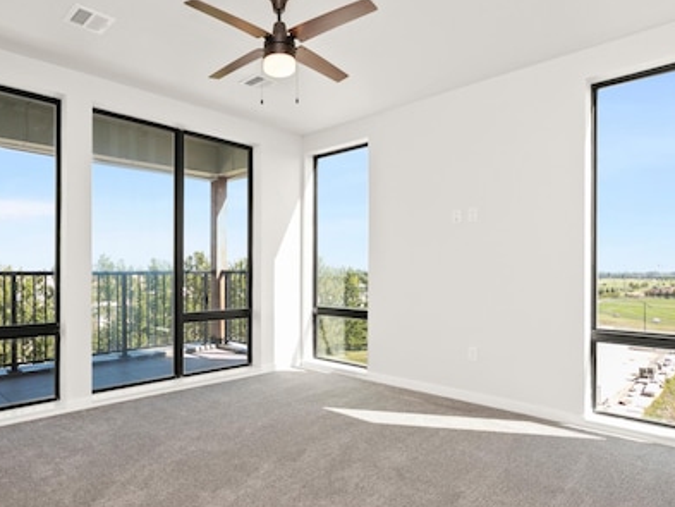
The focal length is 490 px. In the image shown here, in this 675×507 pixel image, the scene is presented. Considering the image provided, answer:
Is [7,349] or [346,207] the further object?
[346,207]

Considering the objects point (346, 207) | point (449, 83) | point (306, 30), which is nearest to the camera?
point (306, 30)

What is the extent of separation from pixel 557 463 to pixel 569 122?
2486 millimetres

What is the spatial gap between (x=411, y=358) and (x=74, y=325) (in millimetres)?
3102

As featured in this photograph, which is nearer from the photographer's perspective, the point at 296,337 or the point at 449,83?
the point at 449,83

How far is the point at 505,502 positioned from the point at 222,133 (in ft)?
13.6

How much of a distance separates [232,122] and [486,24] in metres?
2.68

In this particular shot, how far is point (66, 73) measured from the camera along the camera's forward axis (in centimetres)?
382

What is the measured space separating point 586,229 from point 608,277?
1.34 ft

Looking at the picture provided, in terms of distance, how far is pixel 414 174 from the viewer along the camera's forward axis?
4.97m

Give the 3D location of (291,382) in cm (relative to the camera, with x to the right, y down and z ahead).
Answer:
(-50, 133, 499)

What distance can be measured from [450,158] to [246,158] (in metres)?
2.21

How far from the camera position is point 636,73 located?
394 centimetres

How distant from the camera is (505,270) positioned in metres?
4.35

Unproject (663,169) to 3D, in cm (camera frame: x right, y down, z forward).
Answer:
(227, -58, 384)

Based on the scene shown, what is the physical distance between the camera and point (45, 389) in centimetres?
380

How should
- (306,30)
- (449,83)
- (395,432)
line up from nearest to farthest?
(306,30)
(395,432)
(449,83)

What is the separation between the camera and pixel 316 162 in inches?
240

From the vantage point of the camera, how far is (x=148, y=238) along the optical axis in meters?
4.54

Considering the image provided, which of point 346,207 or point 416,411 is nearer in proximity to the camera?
point 416,411

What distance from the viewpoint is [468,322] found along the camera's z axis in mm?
4555

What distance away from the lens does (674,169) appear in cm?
380

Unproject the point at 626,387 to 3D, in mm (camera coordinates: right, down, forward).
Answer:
(2085, 995, 3885)
